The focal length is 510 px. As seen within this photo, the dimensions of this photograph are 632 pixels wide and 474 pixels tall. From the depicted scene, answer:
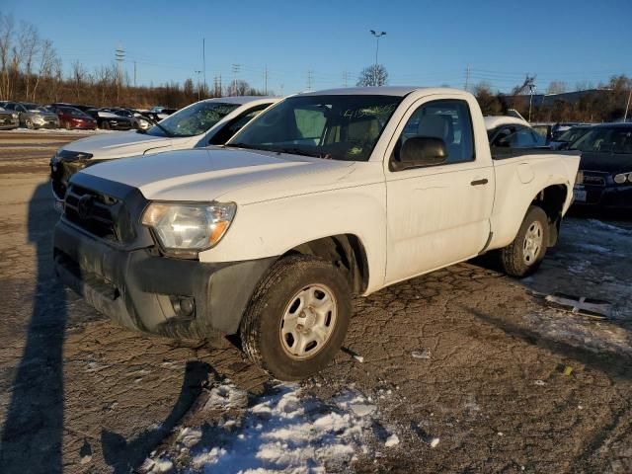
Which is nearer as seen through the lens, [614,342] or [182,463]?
[182,463]

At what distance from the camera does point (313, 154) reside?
3.77 meters

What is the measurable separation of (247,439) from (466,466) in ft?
3.61

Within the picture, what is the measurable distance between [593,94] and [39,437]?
78.9m

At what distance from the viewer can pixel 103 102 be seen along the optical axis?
6475 centimetres

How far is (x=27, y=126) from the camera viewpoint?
29.8 metres

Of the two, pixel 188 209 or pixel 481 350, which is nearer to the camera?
pixel 188 209

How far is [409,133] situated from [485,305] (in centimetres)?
177

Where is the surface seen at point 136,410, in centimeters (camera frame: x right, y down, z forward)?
(-101, 98, 288)

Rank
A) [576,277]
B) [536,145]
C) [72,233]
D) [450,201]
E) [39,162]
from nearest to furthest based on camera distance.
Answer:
1. [72,233]
2. [450,201]
3. [576,277]
4. [536,145]
5. [39,162]

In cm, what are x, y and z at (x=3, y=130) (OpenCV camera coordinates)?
(-1688, -573, 2761)

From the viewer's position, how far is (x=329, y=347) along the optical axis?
3.34 metres

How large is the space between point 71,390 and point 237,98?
5945 millimetres

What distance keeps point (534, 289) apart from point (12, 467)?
4.54 m

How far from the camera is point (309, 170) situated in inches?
129

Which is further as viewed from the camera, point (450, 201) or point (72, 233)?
point (450, 201)

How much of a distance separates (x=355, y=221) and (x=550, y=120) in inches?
2572

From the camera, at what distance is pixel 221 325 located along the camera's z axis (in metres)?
2.85

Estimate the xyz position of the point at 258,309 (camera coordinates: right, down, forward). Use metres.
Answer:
(-0.33, 0.42, 2.93)

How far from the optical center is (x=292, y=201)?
3006 mm

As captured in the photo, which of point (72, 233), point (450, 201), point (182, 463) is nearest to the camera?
point (182, 463)

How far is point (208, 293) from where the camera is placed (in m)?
2.72

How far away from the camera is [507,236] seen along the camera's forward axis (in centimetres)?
489
